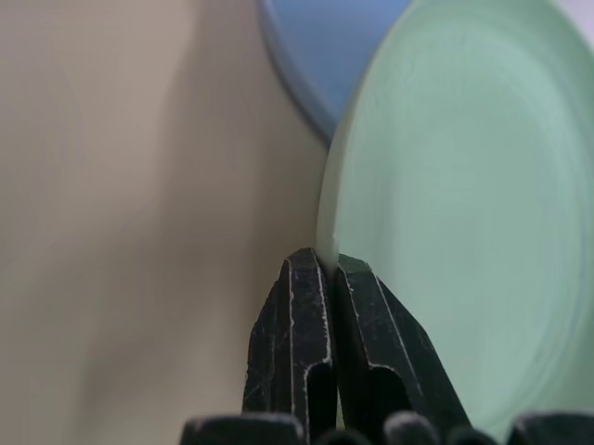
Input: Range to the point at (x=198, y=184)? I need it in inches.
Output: 5.3 inches
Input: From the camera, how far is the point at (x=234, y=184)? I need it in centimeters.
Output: 14.2 centimeters
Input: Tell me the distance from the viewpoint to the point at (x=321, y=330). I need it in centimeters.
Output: 6.4 centimeters
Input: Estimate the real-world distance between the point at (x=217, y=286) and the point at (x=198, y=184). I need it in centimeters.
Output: 3.8 centimeters
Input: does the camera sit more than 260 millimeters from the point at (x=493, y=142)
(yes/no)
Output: no
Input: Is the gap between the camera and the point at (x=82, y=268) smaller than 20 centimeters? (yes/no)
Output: yes
